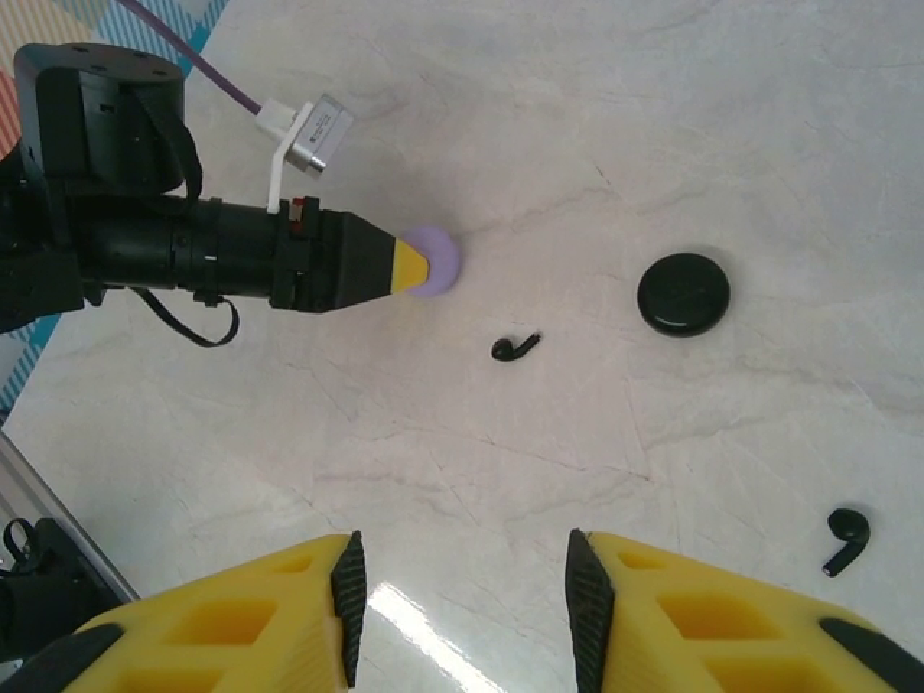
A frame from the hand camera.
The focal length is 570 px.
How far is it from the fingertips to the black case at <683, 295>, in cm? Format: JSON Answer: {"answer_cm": 26.3}
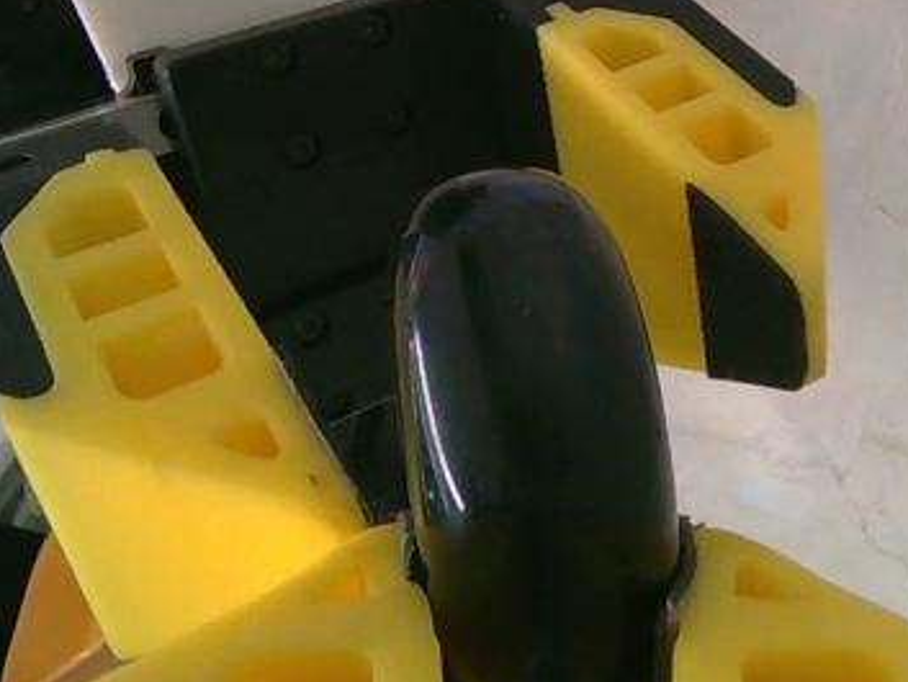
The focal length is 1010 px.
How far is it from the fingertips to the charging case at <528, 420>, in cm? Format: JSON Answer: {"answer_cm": 2.9}
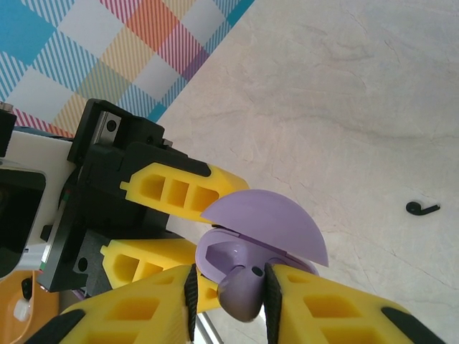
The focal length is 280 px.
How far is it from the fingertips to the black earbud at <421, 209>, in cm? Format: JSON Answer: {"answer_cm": 32.8}
